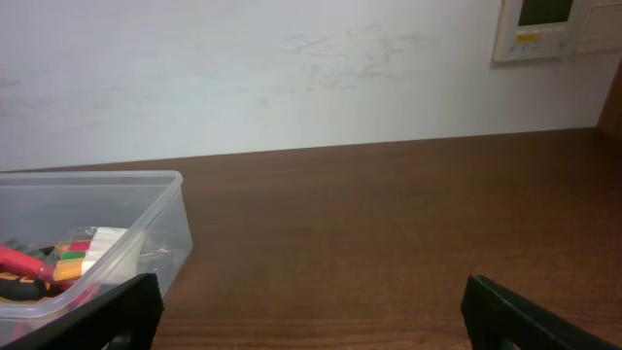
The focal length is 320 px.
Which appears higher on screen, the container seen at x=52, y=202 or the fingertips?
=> The container seen at x=52, y=202.
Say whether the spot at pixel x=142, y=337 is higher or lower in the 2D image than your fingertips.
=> Lower.
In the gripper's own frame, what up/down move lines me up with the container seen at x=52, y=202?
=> Down: 0.129 m.
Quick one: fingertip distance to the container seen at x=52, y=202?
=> Approximately 0.447 m.
